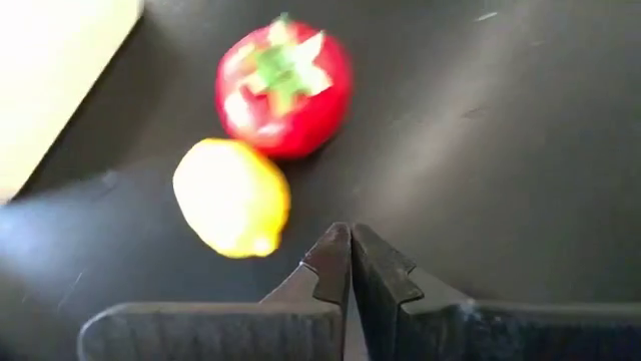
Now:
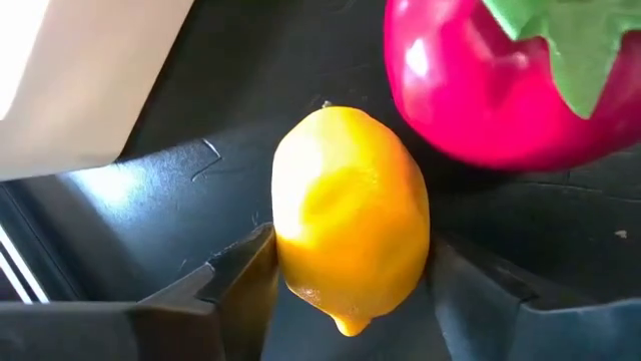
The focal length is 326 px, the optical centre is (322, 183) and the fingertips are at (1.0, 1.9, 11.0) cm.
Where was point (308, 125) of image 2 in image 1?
[200, 149]
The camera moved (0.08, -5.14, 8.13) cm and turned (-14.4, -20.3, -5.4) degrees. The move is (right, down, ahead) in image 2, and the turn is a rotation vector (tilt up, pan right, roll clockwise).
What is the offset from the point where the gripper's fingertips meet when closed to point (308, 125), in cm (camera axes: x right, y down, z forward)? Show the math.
Same point in image 1: (200, 149)
Lens distortion: small
Corrected for the turn = (200, 149) rotated by (14.4, 20.3, 5.4) degrees = (325, 60)
Parallax in y = 60 - 125 = -65 px
Pixels from centre = 60 - 183 = -123 px
Depth = (focal length * move down - pixels from centre * move ahead) / parallax = (326 * (-5.14) - (-123) * 8.13) / (-65) = (-1675.64 - (-999.99)) / (-65) = -675.65 / (-65) = 10.4 cm
Right of the camera = (x - centre x) * depth / focal length = (308 - 322) * 10.4 / 326 = -0.4 cm
Down from the camera = (y - centre y) * depth / focal length = (125 - 183) * 10.4 / 326 = -1.9 cm
Offset = (right, down, depth) - fingertips = (-0.4, -1.9, 10.4) - (1.0, 1.9, 11.0) = (-1.4, -3.8, -0.6) cm
Between the fingers? no
